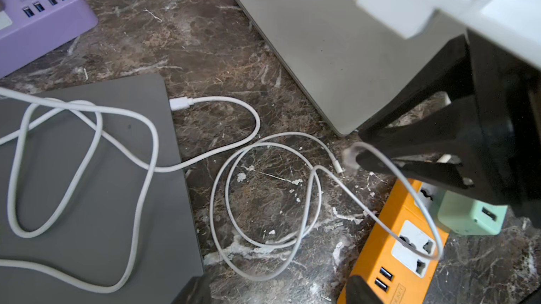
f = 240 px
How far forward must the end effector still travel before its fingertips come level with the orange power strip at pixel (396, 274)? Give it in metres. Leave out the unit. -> 0.073
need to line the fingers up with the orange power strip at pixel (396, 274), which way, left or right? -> right
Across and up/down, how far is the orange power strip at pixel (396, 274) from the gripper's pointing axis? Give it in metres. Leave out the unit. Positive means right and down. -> (0.103, 0.086)
